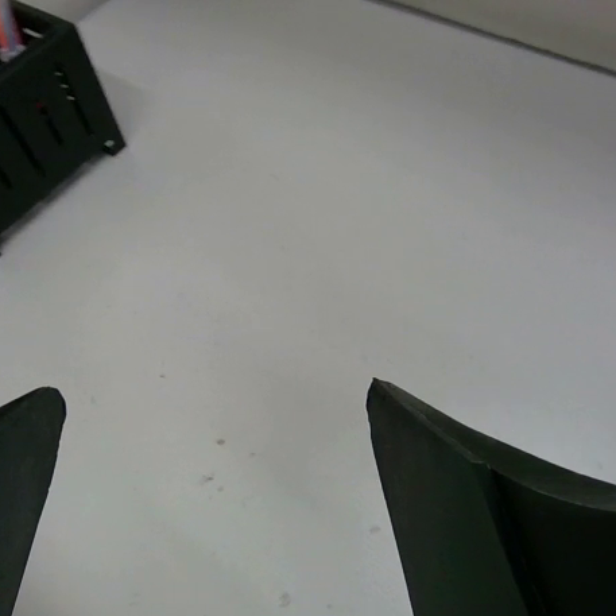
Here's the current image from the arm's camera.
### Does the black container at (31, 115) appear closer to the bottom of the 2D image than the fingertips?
no

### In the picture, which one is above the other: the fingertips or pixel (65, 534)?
the fingertips

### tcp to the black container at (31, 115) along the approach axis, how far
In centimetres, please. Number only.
34.6

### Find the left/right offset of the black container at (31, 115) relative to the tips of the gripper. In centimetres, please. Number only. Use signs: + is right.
-16.4

